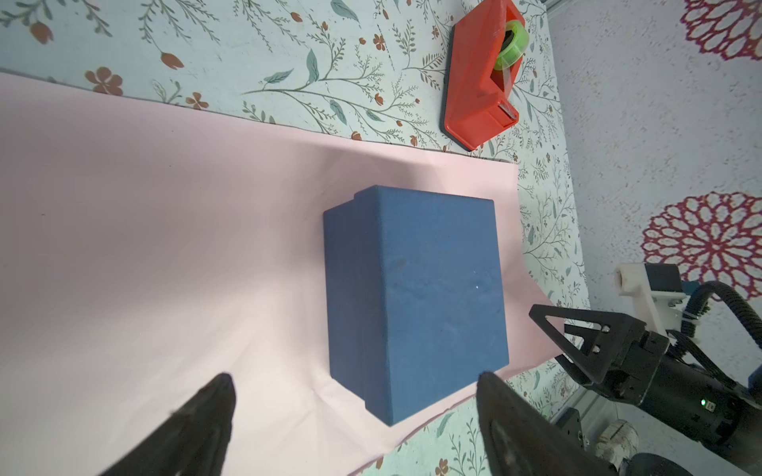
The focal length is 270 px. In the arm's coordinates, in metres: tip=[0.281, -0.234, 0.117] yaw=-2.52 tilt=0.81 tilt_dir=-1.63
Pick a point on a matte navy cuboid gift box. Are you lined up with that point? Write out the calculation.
Matte navy cuboid gift box: at (414, 283)
Going straight down, the gripper lands at: (266, 332)
Gap right in the image ~ 0.069 m
Gap up in the image ~ 0.032 m
Image right, in the arm's axes = (cos(yaw), sin(yaw)) = (cos(-2.52), sin(-2.52)) = (-0.813, -0.582)
Image up, in the arm's axes = (-sin(yaw), cos(yaw)) = (0.582, -0.813)
Move = gap right * image right + gap up * image up = 0.069 * (-0.813, -0.582) + 0.032 * (0.582, -0.813) = (-0.037, -0.066) m
Goal = tip + move = (0.281, -0.234) + (-0.037, -0.066) = (0.244, -0.300) m
Length of the move = sqrt((-0.037)**2 + (-0.066)**2) = 0.076 m
Lined up (within 0.02 m)? 0.076 >= 0.02, so no
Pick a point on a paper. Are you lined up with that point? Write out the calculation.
Paper: at (162, 278)
Going straight down, the gripper lands at: (266, 332)
Gap right in the image ~ -0.062 m
Gap up in the image ~ 0.036 m
Image right, in the arm's axes = (cos(yaw), sin(yaw)) = (cos(-2.52), sin(-2.52)) = (-0.813, -0.582)
Image up, in the arm's axes = (-sin(yaw), cos(yaw)) = (0.582, -0.813)
Move = gap right * image right + gap up * image up = -0.062 * (-0.813, -0.582) + 0.036 * (0.582, -0.813) = (0.071, 0.007) m
Goal = tip + move = (0.281, -0.234) + (0.071, 0.007) = (0.352, -0.227) m
Length of the move = sqrt(0.071**2 + 0.007**2) = 0.071 m
Lined up (within 0.02 m)? 0.071 >= 0.02, so no
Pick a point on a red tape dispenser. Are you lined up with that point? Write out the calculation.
Red tape dispenser: at (488, 37)
Going straight down, the gripper lands at: (266, 332)
Gap right in the image ~ 0.217 m
Gap up in the image ~ 0.284 m
Image right, in the arm's axes = (cos(yaw), sin(yaw)) = (cos(-2.52), sin(-2.52)) = (-0.813, -0.582)
Image up, in the arm's axes = (-sin(yaw), cos(yaw)) = (0.582, -0.813)
Move = gap right * image right + gap up * image up = 0.217 * (-0.813, -0.582) + 0.284 * (0.582, -0.813) = (-0.011, -0.357) m
Goal = tip + move = (0.281, -0.234) + (-0.011, -0.357) = (0.270, -0.591) m
Length of the move = sqrt((-0.011)**2 + (-0.357)**2) = 0.357 m
Lined up (within 0.02 m)? 0.357 >= 0.02, so no
